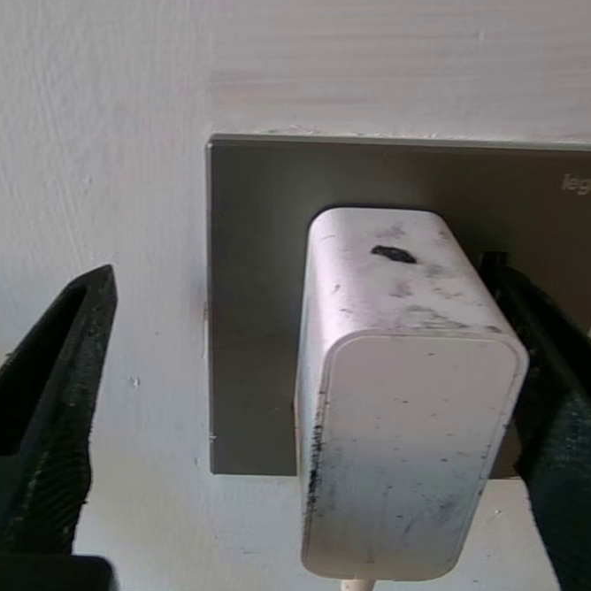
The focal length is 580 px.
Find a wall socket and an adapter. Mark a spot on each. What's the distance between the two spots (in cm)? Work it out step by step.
Wall socket: pixel (255, 248), depth ≈ 12.3 cm
Adapter: pixel (402, 380), depth ≈ 8.6 cm
Gap in the image plane ≈ 3.2 cm
Depth gap = 12.3 - 8.6 = 3.7 cm
Distance = √(gap in the image plane² + depth gap²) = √(3.2² + 3.7²) = 4.9 cm
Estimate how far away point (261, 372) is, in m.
0.139
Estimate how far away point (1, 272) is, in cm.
13.8
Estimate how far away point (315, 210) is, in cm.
11.9
